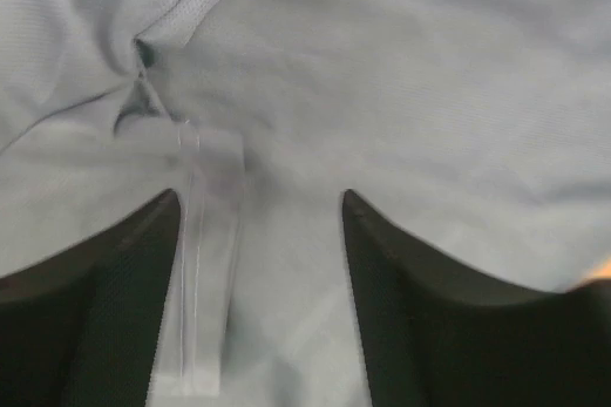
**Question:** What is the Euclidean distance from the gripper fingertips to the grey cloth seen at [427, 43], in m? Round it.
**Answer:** 0.10 m

